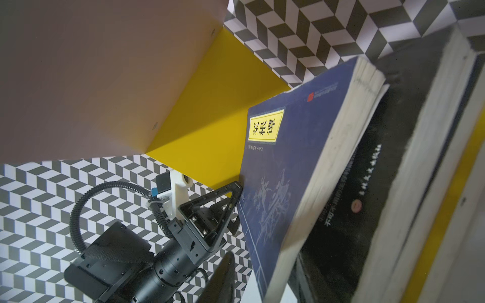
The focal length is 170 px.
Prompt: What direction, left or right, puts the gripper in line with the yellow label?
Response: right

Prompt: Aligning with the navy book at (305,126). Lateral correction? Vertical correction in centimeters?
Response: right 3.3, then up 5.8

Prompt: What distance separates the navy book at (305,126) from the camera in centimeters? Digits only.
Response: 9.6

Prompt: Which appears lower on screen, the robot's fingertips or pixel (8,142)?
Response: the robot's fingertips

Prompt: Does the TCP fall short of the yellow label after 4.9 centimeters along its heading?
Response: yes

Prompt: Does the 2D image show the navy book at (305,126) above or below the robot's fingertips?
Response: above

